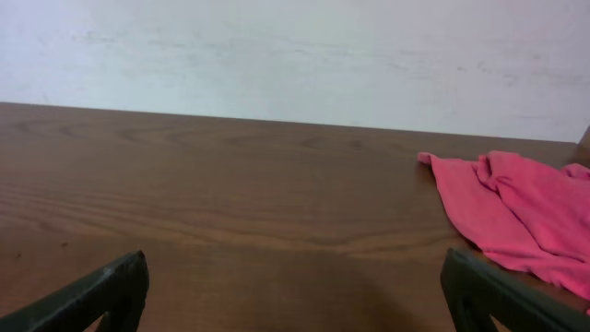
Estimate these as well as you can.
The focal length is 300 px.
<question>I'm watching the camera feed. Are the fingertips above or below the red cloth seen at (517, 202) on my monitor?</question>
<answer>Below.</answer>
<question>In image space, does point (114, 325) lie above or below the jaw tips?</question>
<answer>Below.</answer>
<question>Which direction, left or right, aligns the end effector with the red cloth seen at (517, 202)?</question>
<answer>right</answer>
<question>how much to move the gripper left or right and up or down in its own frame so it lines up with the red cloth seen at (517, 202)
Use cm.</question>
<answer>Right 30.7 centimeters; down 14.4 centimeters.</answer>
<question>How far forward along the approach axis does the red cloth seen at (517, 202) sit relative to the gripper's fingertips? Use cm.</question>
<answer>Approx. 27.8 centimeters.</answer>
